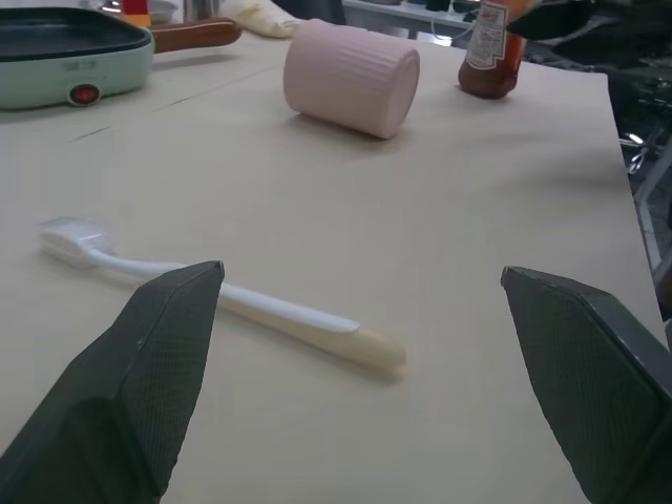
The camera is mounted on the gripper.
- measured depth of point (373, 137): 36cm.
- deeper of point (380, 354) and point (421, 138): Point (421, 138).
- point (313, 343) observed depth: 17cm.
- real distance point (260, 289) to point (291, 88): 22cm.
